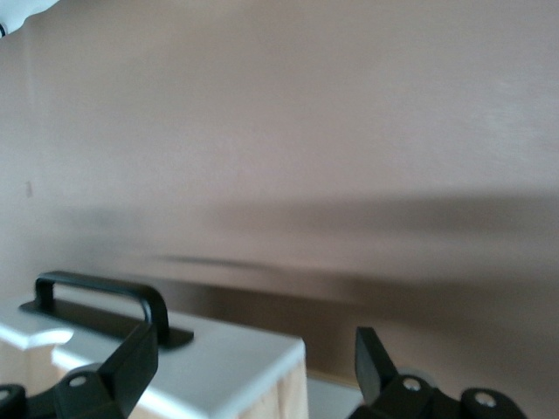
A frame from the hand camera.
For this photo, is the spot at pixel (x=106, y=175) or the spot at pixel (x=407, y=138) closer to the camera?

spot at pixel (x=407, y=138)

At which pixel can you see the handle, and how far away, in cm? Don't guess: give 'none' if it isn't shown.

(x=106, y=284), 28 cm

